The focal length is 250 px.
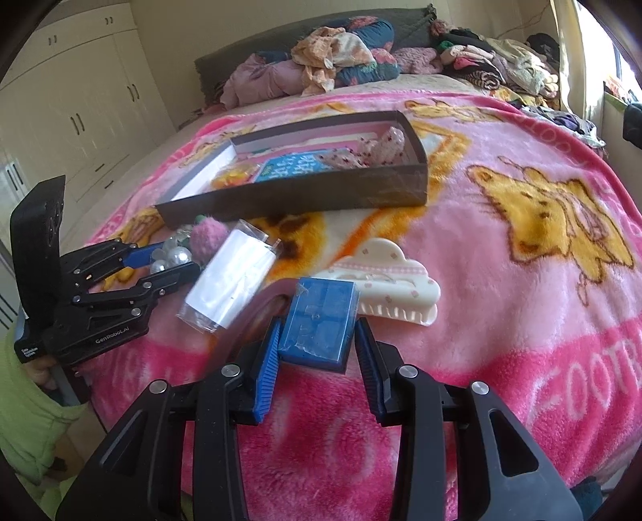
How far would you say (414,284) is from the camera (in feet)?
0.409

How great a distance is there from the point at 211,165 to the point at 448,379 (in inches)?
16.02

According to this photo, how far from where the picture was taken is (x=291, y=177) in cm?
19.6

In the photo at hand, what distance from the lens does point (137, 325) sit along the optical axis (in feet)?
0.406

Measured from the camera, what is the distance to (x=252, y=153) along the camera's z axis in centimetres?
39.6

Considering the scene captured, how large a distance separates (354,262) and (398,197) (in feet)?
0.275

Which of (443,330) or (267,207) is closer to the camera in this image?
(443,330)

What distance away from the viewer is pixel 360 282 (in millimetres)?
134

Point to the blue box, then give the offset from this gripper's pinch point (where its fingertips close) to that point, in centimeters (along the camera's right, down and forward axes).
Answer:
(319, 323), offset (-0.1, -1.0, -2.3)

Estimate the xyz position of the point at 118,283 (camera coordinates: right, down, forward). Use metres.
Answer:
(-0.253, 0.025, 0.234)

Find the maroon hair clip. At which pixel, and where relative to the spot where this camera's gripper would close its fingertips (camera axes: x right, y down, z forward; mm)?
(257, 313), offset (-39, -5, 18)

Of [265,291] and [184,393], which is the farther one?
[265,291]

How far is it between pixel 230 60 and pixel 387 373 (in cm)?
245.4

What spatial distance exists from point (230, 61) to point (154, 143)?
1.263 m

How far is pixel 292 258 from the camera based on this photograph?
7.66 inches

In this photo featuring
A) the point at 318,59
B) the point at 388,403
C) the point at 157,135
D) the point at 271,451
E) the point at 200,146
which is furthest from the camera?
the point at 157,135

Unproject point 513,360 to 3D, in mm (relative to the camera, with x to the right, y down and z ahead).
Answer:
(104, 52, 93)

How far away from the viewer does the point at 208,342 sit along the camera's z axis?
0.516 feet

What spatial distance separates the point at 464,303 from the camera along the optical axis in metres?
0.131
